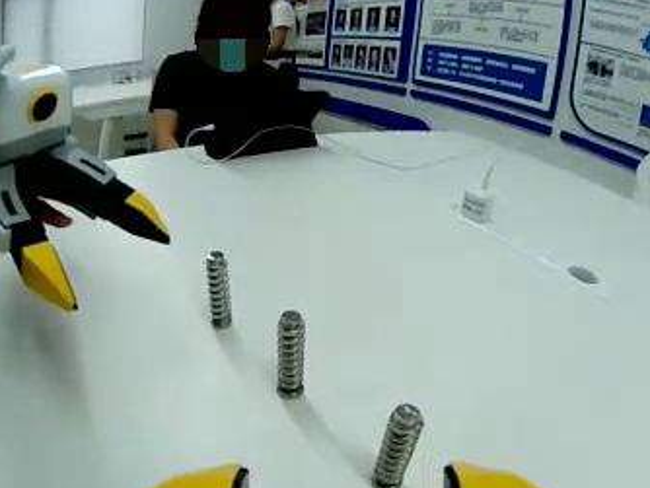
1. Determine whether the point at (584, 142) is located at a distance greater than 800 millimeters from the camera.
Yes.
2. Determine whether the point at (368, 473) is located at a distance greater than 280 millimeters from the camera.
No.
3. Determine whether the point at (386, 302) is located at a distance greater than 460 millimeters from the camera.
No.
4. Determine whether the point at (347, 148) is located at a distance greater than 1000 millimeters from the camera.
No.
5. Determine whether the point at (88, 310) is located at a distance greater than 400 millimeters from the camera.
No.
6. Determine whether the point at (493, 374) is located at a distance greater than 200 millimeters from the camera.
Yes.
